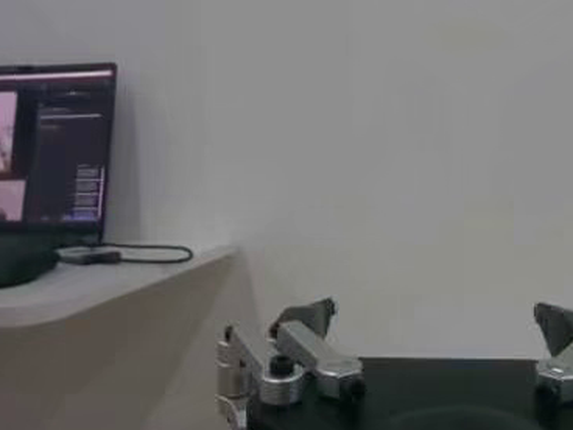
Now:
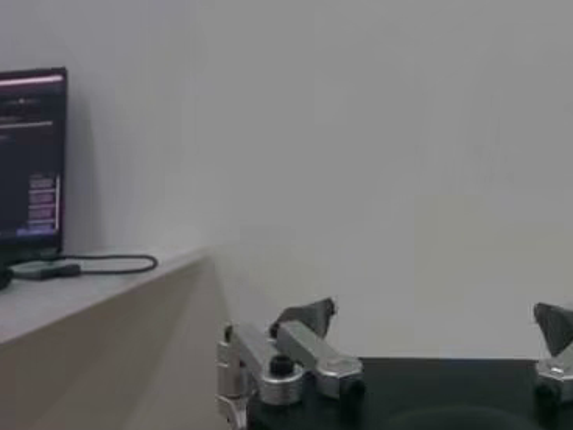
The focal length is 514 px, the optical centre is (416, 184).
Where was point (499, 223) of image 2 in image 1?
[527, 234]
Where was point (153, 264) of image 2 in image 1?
[188, 255]
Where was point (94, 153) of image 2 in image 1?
[137, 146]
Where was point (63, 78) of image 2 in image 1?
[112, 73]
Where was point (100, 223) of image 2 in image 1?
[139, 213]
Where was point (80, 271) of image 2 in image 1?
[120, 259]
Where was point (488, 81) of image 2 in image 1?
[522, 92]
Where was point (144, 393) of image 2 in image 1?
[171, 380]
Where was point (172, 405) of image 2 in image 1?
[197, 394]
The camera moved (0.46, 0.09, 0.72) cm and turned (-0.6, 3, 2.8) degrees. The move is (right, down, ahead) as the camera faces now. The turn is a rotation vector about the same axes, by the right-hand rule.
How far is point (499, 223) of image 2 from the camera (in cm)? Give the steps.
In image 1: (527, 234)
Lens distortion: small
With the camera's turn undone = (527, 234) rotated by (0.6, -3, -2.8) degrees = (501, 223)
Parallax in x = 501 − 499 = 2 px, too small to triangulate
Depth ≈ 67.2 cm
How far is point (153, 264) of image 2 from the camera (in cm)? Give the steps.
In image 1: (188, 255)
Lens distortion: small
With the camera's turn undone = (188, 255) rotated by (0.6, -3, -2.8) degrees = (159, 263)
Parallax in x = 159 − 153 = 6 px, too small to triangulate
Depth ≈ 55.3 cm
